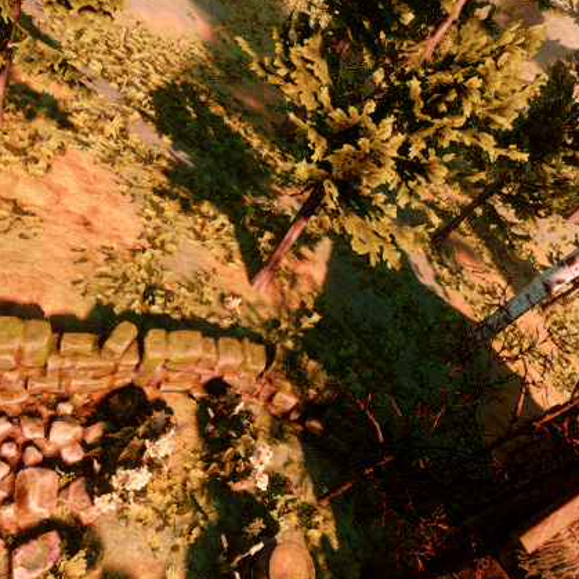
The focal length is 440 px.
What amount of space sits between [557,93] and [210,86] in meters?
13.3

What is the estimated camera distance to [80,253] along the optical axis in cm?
810

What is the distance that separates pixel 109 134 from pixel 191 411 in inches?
294

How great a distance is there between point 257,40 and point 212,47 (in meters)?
4.48

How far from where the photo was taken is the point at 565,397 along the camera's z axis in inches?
580

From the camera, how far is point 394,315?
12.1m

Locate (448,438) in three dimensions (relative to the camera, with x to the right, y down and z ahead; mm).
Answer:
(3659, 3404, 10017)

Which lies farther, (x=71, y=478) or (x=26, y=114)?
(x=26, y=114)

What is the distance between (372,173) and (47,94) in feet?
25.9

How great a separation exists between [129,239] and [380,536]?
715cm

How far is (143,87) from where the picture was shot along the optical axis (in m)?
14.2

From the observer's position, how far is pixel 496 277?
61.3ft

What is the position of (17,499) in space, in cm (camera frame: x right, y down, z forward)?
(-300, 232, 508)

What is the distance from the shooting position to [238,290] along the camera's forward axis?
376 inches

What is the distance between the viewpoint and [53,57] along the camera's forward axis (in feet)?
25.4

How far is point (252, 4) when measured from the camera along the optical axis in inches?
1045

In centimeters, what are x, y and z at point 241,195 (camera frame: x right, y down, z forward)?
(-131, -263, 1233)

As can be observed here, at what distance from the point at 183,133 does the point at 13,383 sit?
929 centimetres

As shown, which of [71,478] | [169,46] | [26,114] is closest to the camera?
[71,478]

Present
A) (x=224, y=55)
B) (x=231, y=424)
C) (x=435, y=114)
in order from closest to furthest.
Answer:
(x=435, y=114) < (x=231, y=424) < (x=224, y=55)

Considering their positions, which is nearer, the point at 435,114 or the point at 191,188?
the point at 435,114

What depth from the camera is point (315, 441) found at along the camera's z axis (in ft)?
25.7

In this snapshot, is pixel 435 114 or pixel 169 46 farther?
pixel 169 46
